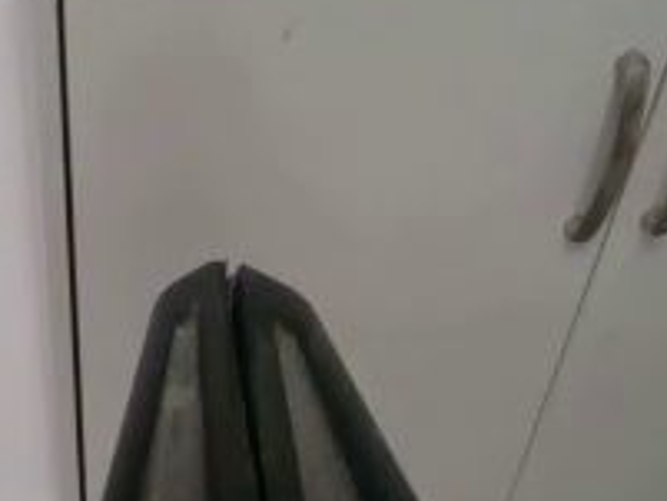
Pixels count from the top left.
Operator: What is the depth value of the spot at pixel (190, 141)? Use a full sentence.
Robot: The camera sees the spot at pixel (190, 141) at a depth of 16.9 in.
Operator: nearer the camera? the spot at pixel (399, 207) or the spot at pixel (642, 472)
Use a full sentence.
Robot: Between the spot at pixel (642, 472) and the spot at pixel (399, 207), the nearer to the camera turns out to be the spot at pixel (399, 207).
Operator: Which is closer to where the photo was taken from, the spot at pixel (486, 180) or the spot at pixel (496, 403)? Use a full sentence.
Robot: The nearer to the camera, of the spot at pixel (486, 180) and the spot at pixel (496, 403), is the spot at pixel (486, 180).
Operator: What's the z-distance of the spot at pixel (595, 94) from the camera? Use a full sentence.
Robot: From where the picture was taken, the spot at pixel (595, 94) is about 18.8 in away.
Operator: What's the depth of the spot at pixel (565, 310) in this frame? Use a full sentence.
Robot: The depth at the spot at pixel (565, 310) is 21.9 in.
Operator: Give an estimate of the distance between the spot at pixel (486, 180) and the spot at pixel (399, 207). Use a full sentence.
Robot: Between the spot at pixel (486, 180) and the spot at pixel (399, 207), the distance is 1.5 in.
